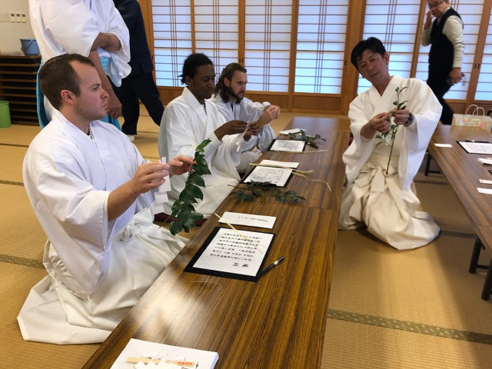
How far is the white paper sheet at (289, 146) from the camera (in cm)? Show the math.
Edges: (271, 145), (304, 146)
Actual size parallel to the image plane ≈ 27.1 cm
Apparent size = sqrt((304 - 271)^2 + (146 - 145)^2) = 33 px
Focal length ≈ 400 px
Distance = focal length * actual size / apparent size = 400 * 27.1 / 33 = 328.5 cm
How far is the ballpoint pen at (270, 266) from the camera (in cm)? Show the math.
Edges: (258, 276), (284, 257)
Actual size parallel to the image plane ≈ 11.6 cm
Apparent size = sqrt((284 - 258)^2 + (276 - 257)^2) = 32 px
Distance = focal length * actual size / apparent size = 400 * 11.6 / 32 = 145.0 cm
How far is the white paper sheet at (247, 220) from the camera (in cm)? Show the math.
Edges: (220, 217), (274, 223)
Actual size parallel to the image plane ≈ 25.0 cm
Apparent size = sqrt((274 - 220)^2 + (223 - 217)^2) = 54 px
Distance = focal length * actual size / apparent size = 400 * 25.0 / 54 = 185.2 cm
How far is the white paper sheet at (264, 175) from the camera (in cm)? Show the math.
Edges: (248, 174), (289, 179)
Actual size parallel to the image plane ≈ 25.9 cm
Apparent size = sqrt((289 - 248)^2 + (179 - 174)^2) = 41 px
Distance = focal length * actual size / apparent size = 400 * 25.9 / 41 = 252.7 cm
